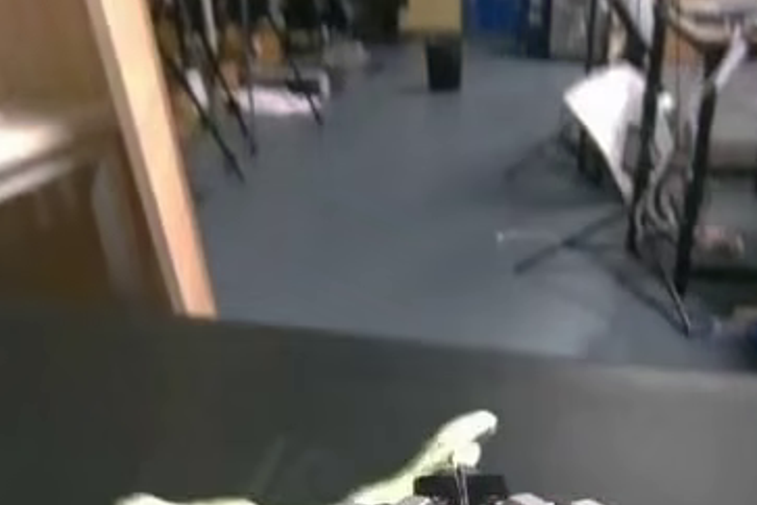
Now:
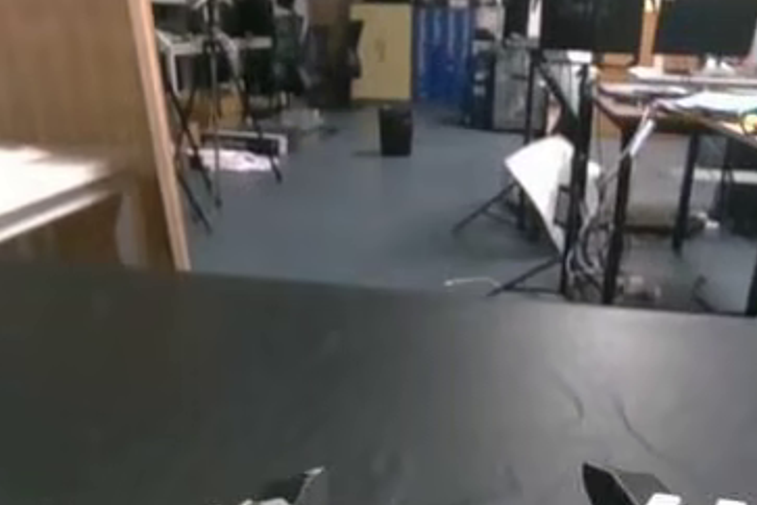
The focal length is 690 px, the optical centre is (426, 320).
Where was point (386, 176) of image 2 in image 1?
[434, 114]
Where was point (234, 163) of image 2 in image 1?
[271, 107]
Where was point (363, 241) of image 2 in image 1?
[408, 189]
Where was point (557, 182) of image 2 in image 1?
[625, 120]
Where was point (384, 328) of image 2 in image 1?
[366, 436]
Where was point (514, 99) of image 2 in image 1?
[573, 23]
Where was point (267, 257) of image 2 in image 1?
[305, 210]
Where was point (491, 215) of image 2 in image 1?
[548, 157]
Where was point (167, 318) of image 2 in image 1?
[21, 410]
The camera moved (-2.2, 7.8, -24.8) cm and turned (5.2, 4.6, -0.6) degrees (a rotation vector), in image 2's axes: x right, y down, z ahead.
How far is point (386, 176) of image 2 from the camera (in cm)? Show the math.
Same point in image 1: (434, 114)
Lens distortion: small
Corrected for the turn = (434, 114) rotated by (-5.2, -4.6, 0.6) degrees = (381, 180)
Disparity in x = 381 - 386 = -5 px, too small to triangulate
Depth by eye ≈ 462.3 cm
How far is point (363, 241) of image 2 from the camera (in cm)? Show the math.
Same point in image 1: (408, 189)
Lens distortion: small
Corrected for the turn = (408, 189) rotated by (-5.2, -4.6, 0.6) degrees = (354, 252)
Disparity in y = 252 - 241 = 11 px
Pixels from centre = 252 - 320 = -68 px
Depth = (focal length · move down - pixels from centre · move ahead) / disparity = (690 · 7.8 - (-68) · (-24.8)) / 11 = (5382 - 1686.4) / 11 = 3695.6 / 11 = 336.0 cm
